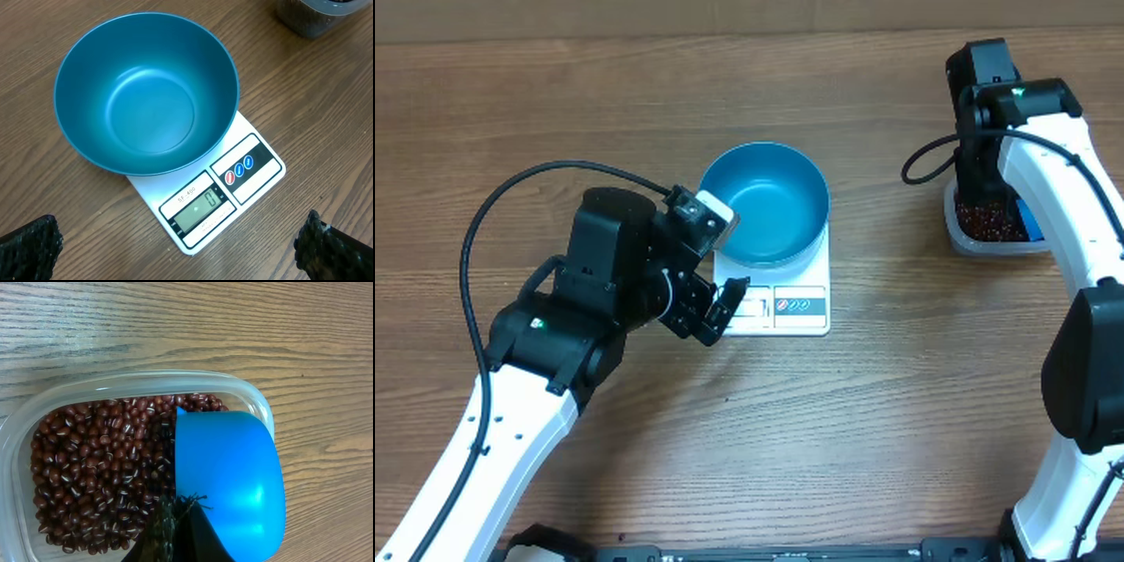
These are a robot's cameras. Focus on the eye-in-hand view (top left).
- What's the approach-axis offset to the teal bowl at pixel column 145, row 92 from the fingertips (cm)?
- 22.1 cm
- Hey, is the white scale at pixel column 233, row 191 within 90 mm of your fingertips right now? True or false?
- false
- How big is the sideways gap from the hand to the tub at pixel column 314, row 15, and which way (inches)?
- 6.7 in right
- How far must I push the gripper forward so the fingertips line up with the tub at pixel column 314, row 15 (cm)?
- 29.4 cm
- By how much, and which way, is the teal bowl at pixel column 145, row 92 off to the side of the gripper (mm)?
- 44 mm left
